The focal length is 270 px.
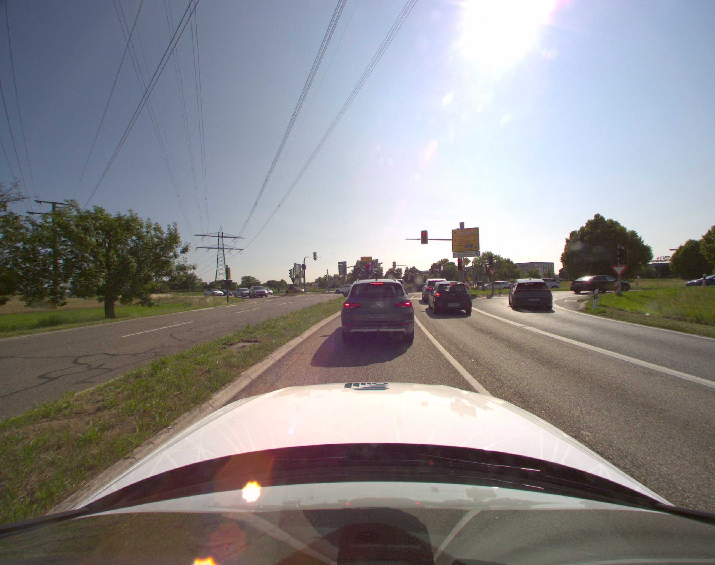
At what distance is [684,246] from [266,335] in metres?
107

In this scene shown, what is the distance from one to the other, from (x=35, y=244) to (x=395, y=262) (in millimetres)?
46648

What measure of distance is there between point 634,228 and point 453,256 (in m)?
31.0

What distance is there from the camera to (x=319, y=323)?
30.8 feet

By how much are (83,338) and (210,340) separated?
456cm

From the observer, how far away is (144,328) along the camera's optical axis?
9497mm

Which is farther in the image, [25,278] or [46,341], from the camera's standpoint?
[25,278]

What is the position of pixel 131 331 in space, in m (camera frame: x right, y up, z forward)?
(-7.71, -1.65, 8.92)

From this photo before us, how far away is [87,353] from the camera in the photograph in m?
6.10

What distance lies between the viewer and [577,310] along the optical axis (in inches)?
488

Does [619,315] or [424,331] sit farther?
[619,315]

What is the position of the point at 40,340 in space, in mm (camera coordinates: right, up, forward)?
(-9236, -1686, 7667)

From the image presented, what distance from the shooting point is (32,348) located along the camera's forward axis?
6.62 meters

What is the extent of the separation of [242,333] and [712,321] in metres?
14.5

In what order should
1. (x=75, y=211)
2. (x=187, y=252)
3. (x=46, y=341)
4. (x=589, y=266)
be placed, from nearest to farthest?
(x=46, y=341), (x=75, y=211), (x=187, y=252), (x=589, y=266)

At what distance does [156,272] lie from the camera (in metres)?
17.3

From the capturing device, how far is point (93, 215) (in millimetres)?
13408

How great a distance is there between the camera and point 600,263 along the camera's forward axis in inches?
1477

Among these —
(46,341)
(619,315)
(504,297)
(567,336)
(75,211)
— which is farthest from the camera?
(504,297)

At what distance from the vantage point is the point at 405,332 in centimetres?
617

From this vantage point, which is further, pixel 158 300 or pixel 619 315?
pixel 158 300

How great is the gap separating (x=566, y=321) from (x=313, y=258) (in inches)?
1461

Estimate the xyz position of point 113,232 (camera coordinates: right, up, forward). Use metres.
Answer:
(-13.48, 2.58, 14.48)
